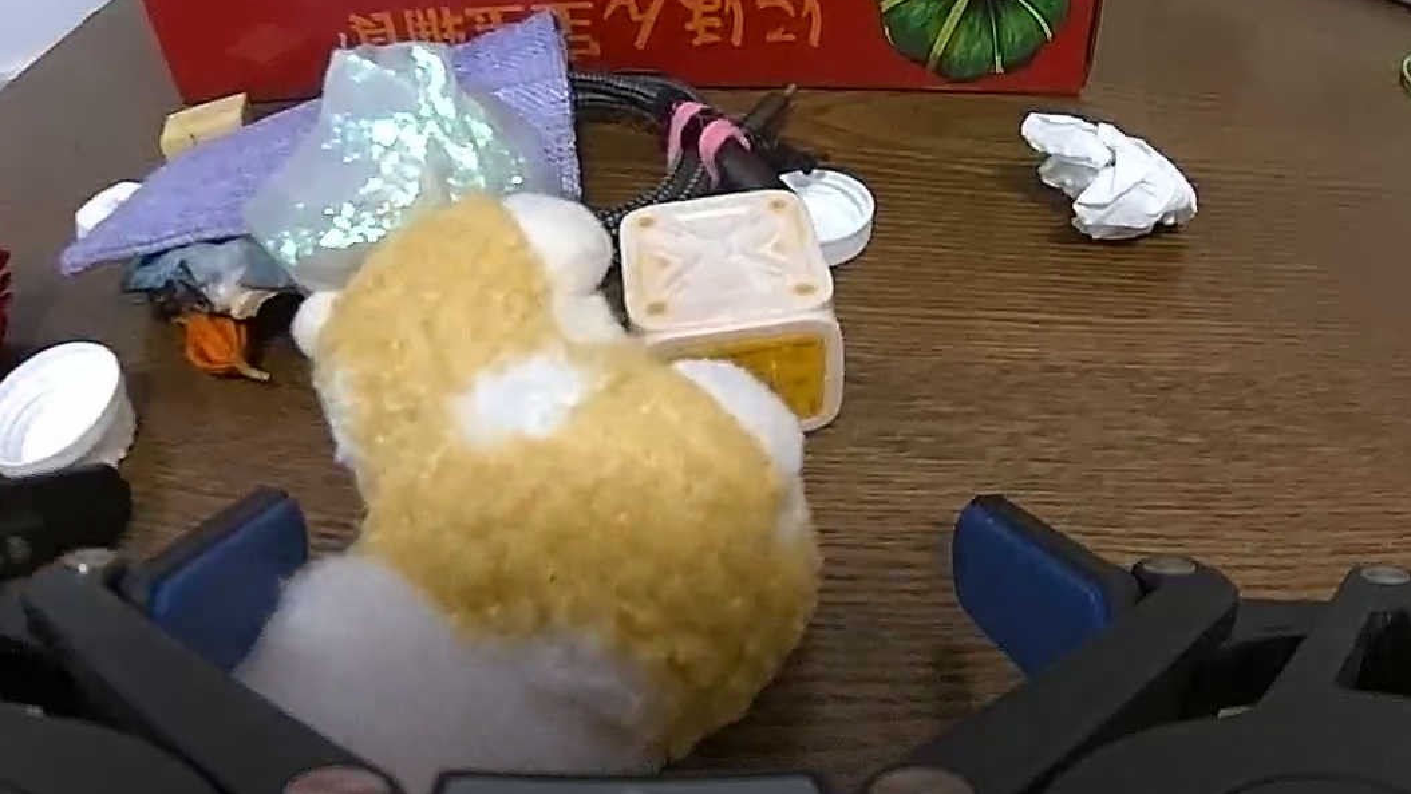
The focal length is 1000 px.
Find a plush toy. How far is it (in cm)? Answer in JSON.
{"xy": [576, 577], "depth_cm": 11.8}
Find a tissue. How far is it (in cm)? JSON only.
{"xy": [1126, 190], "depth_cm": 21.5}
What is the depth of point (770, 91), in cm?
30.7
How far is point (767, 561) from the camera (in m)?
0.12
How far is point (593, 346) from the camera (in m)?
0.14
